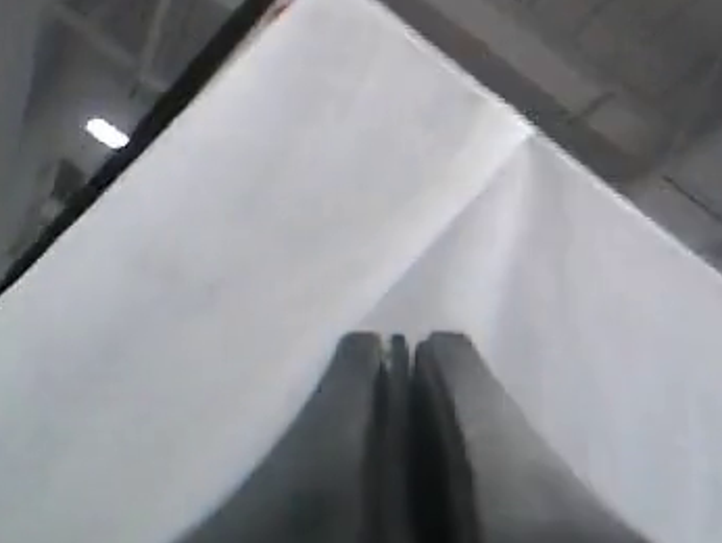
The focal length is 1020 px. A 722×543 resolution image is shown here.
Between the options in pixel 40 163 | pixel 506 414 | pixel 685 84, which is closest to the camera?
pixel 506 414

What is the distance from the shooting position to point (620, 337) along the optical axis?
35.57 inches

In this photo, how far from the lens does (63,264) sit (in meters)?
0.745

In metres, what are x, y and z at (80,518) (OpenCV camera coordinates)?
(-0.182, 0.160, 0.703)

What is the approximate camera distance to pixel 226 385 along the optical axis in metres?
0.767

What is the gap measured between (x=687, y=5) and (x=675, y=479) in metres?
3.017

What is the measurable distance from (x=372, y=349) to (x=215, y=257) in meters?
0.681

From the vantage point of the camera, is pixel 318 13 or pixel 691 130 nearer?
pixel 318 13

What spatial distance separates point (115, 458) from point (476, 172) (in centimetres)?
37.4

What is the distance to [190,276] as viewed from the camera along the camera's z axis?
0.776 m

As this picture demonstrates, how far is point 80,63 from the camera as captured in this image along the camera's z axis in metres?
5.309

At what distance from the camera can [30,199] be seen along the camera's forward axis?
511.0 centimetres

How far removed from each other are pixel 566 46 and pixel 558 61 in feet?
0.335

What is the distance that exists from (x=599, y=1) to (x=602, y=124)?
2.108ft

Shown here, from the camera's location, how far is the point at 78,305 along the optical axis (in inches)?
29.19

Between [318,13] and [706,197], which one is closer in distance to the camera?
[318,13]

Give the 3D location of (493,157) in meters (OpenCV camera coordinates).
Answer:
(0.116, -0.100, 0.892)

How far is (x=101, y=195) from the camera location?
30.76 inches

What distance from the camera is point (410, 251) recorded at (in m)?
0.842

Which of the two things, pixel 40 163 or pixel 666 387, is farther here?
pixel 40 163

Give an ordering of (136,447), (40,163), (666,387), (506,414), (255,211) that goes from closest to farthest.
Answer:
1. (506,414)
2. (136,447)
3. (255,211)
4. (666,387)
5. (40,163)

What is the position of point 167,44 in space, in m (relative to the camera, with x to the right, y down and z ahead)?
(-1.010, -1.186, 5.363)
